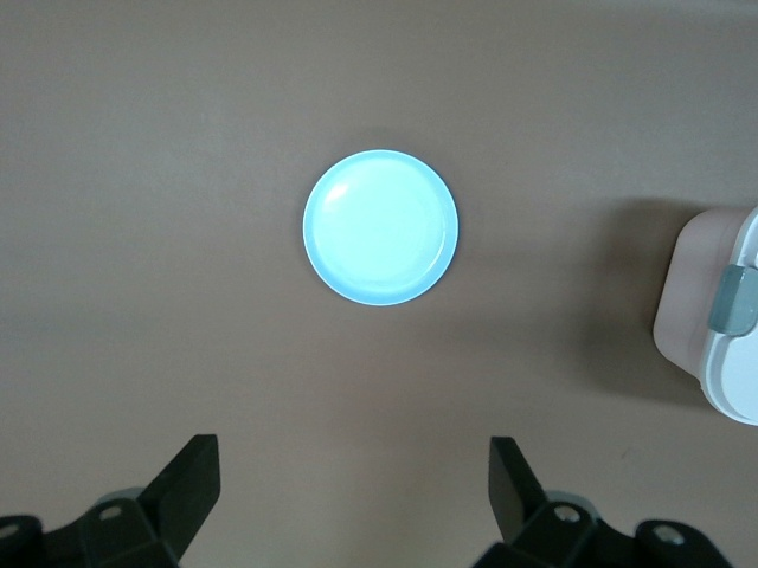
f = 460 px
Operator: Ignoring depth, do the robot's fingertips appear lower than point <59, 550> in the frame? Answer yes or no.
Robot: no
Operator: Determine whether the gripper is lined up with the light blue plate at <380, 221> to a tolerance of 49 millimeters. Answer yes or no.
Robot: no
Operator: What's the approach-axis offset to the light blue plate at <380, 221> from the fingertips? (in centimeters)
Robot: 41.1 centimeters
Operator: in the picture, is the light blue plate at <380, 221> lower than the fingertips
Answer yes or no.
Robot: no
